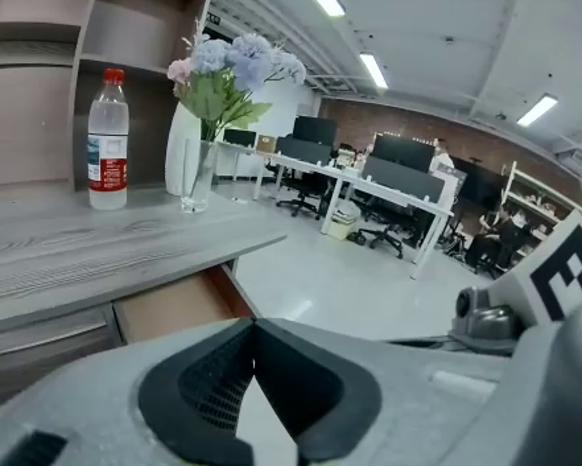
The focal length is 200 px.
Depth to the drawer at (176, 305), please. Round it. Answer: 28cm
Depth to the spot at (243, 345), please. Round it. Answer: 9cm
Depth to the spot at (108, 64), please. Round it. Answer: 20cm
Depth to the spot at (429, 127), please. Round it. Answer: 365cm
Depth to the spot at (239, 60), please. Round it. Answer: 18cm
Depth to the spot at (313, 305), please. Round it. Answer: 124cm
